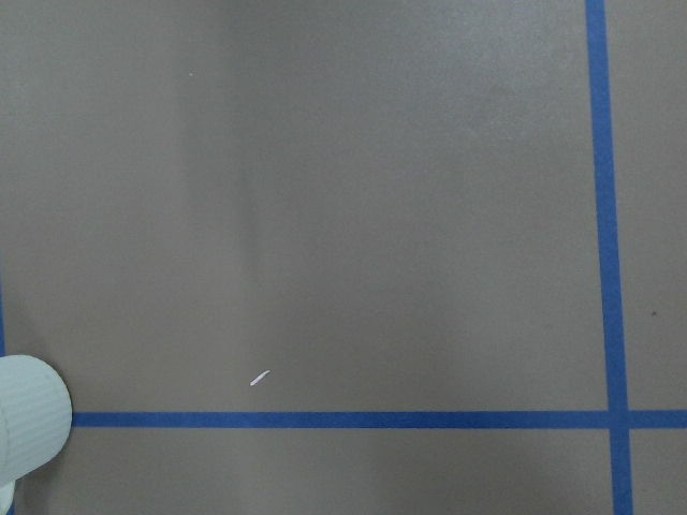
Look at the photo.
<question>I'm checking: the spot at column 32, row 86 further than 20 inches from the camera?</question>
<answer>No.</answer>
<question>Camera-to-spot at column 461, row 70 range, in inches?</question>
<answer>11.3</answer>
<question>Give the depth of the spot at column 82, row 91 relative to the camera. (in inches)</question>
<answer>13.1</answer>
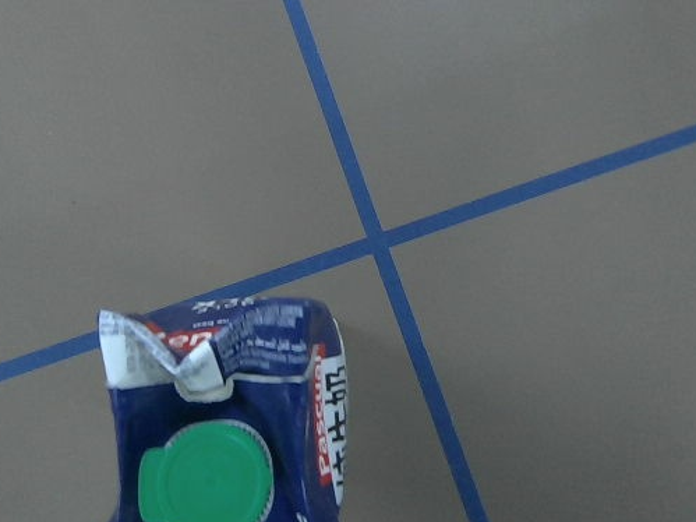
<question>I'm checking: the spot at column 45, row 475 further than 7.3 inches from the camera?</question>
<answer>Yes.</answer>
<question>Camera-to-spot at column 52, row 385 range, in inches?</question>
<answer>14.5</answer>
<question>Give the depth of the spot at column 476, row 184 relative to the camera. (in inches)</question>
<answer>15.3</answer>
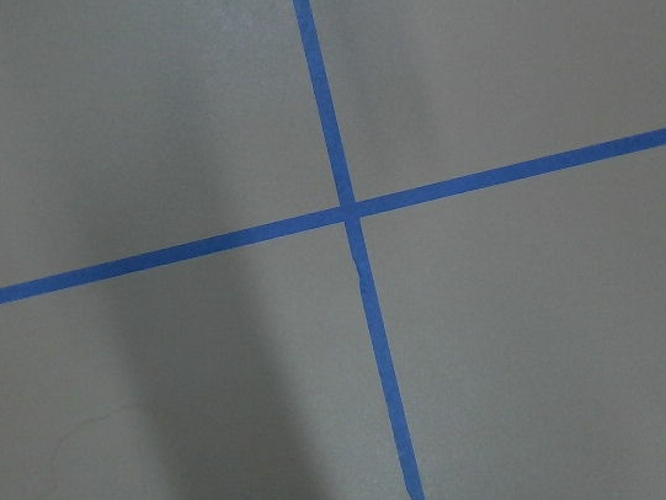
<question>I'm checking: the spot at column 574, row 462 further than 8 inches from the camera?</question>
<answer>Yes.</answer>
<question>Camera-to-spot at column 505, row 328 range, in inches?</question>
<answer>14.4</answer>
<question>Give the depth of the spot at column 447, row 57 relative to the camera. (in inches)</question>
<answer>14.0</answer>
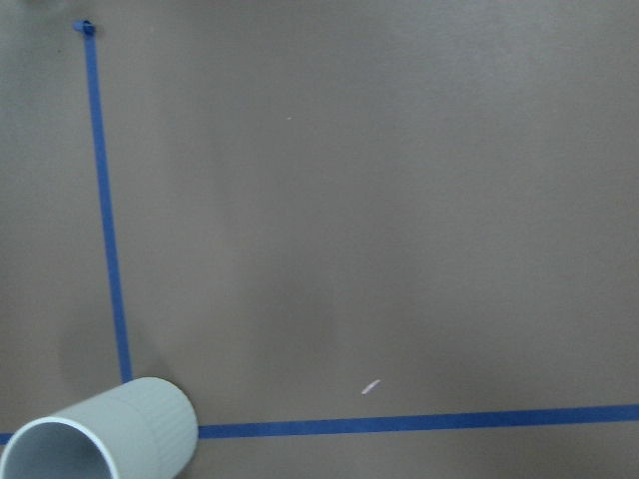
<question>I'm checking: the spot at column 306, row 245 further than 20 inches from the camera?</question>
<answer>No.</answer>
<question>Camera-to-spot at column 41, row 157 range, in inches?</question>
<answer>14.9</answer>
<question>Give the depth of the spot at column 184, row 169 relative to the camera. (in inches)</question>
<answer>13.8</answer>
